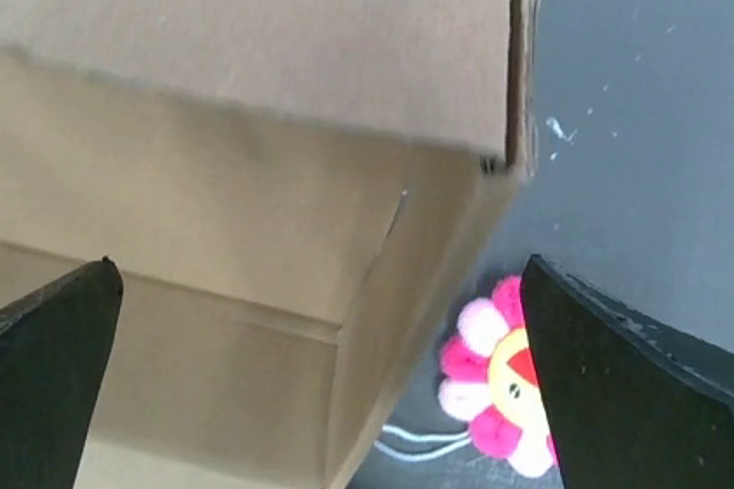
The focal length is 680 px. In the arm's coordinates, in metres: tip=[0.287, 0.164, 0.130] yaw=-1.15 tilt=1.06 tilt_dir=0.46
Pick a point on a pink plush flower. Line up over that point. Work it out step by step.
Pink plush flower: at (489, 388)
Going straight down, the gripper lands at: (343, 289)
Error right in the picture ≈ 0.052 m
Error up in the picture ≈ -0.035 m
Picture right, in the arm's axes = (cos(yaw), sin(yaw)) = (cos(-1.15), sin(-1.15)) = (0.408, -0.913)
Picture up, in the arm's axes = (-sin(yaw), cos(yaw)) = (0.913, 0.408)
Move = error right × picture right + error up × picture up = 0.052 × (0.408, -0.913) + (-0.035) × (0.913, 0.408) = (-0.011, -0.062) m
Target = tip + move = (0.287, 0.164) + (-0.011, -0.062) = (0.276, 0.102) m
Length of the move = √((-0.011)² + (-0.062)²) = 0.063 m
Lined up before the move (within 0.02 m)? 0.063 ≥ 0.02, so no
